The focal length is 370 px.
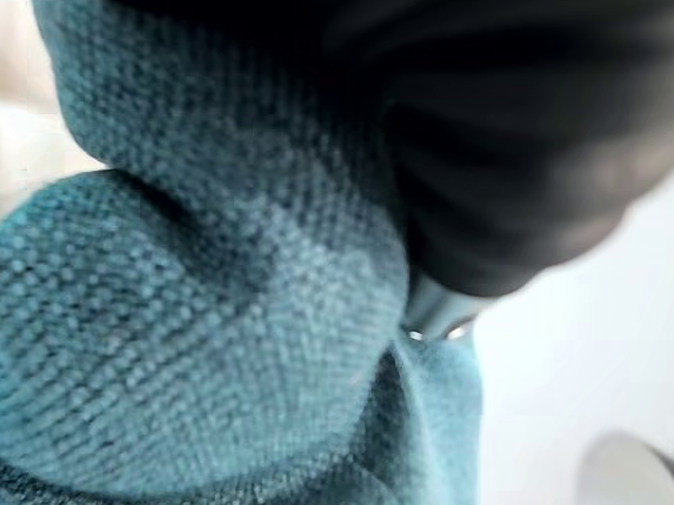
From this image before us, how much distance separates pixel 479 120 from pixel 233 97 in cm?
3.9

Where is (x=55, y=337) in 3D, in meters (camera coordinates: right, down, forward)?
(-0.046, 0.014, 0.059)

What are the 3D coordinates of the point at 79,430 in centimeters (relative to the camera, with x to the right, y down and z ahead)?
(-4.3, 3.0, 6.0)

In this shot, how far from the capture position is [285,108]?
6.3 cm

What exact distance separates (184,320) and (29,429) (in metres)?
0.033

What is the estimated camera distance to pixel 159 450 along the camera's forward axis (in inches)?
2.51

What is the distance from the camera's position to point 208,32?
2.38 inches

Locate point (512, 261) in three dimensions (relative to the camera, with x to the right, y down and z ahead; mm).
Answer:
(32, 2, 67)

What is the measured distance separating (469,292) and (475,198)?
0.89 inches

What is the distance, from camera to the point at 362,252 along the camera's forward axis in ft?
0.227

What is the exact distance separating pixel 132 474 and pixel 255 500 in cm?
2.3

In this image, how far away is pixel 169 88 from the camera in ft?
0.207

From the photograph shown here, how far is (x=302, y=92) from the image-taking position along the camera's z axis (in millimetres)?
62

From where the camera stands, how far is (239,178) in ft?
0.207

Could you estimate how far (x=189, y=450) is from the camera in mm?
65

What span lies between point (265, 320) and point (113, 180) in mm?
35

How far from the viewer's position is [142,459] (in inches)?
2.51
